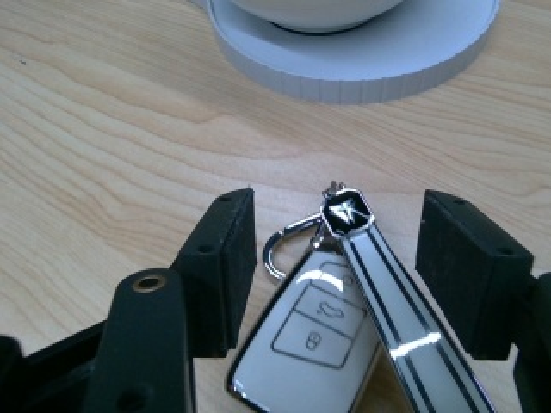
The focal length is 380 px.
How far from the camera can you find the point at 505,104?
0.577ft

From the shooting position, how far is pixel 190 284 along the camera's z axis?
7.6cm

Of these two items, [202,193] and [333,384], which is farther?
[202,193]

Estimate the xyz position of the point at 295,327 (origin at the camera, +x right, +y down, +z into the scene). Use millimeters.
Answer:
(7, 38, 118)

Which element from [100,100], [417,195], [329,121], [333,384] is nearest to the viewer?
[333,384]

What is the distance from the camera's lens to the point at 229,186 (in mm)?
173

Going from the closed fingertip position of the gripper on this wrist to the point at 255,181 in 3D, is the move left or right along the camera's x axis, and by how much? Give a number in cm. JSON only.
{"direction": "left", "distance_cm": 2.7}

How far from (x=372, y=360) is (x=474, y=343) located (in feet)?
0.147

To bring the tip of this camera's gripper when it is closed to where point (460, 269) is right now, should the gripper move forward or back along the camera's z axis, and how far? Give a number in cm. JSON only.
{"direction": "back", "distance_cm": 3.1}

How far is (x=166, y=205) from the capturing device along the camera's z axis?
0.172 meters

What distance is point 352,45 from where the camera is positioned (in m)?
0.189

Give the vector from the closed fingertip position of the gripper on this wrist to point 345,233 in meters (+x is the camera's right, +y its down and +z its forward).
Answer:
(0.005, 0.003, 0.016)

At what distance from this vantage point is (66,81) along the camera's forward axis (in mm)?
223

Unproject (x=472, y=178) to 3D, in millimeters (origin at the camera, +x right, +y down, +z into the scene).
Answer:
(87, -13, 158)

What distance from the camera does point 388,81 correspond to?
177 millimetres

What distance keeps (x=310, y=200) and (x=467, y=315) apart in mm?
94

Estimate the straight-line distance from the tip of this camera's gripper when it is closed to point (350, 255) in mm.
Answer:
15

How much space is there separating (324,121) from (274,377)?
4.76 inches

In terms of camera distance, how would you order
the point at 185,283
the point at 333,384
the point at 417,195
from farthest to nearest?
1. the point at 417,195
2. the point at 333,384
3. the point at 185,283

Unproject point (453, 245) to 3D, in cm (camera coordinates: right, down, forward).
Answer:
(4.1, 0.9, 8.3)

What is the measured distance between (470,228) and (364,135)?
0.346 feet

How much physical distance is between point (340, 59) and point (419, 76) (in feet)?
0.131

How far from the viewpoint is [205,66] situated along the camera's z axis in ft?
0.707

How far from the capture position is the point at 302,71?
0.185m

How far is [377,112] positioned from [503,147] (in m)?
0.061

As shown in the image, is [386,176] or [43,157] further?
[43,157]

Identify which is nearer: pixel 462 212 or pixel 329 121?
pixel 462 212
